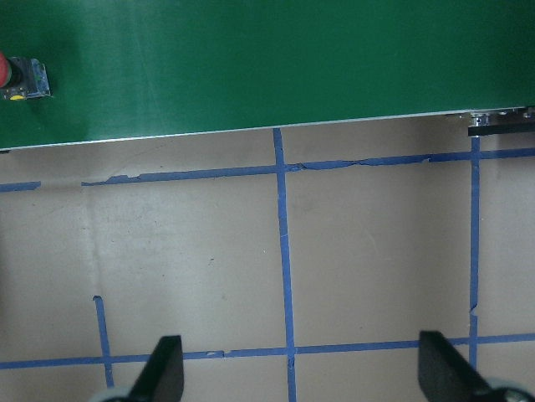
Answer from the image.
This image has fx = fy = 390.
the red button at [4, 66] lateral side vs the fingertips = left
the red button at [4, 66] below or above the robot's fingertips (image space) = above
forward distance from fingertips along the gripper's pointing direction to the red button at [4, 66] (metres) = 0.210
